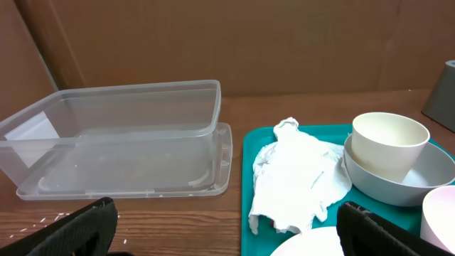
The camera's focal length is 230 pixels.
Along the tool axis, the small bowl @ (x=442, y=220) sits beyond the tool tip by 9.8 centimetres.
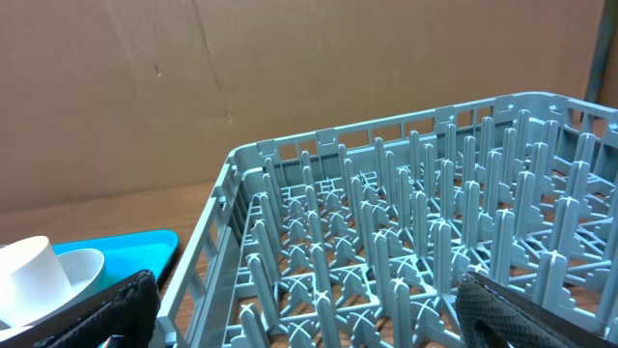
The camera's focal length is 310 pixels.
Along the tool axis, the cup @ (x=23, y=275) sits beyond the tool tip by 16.8 centimetres.
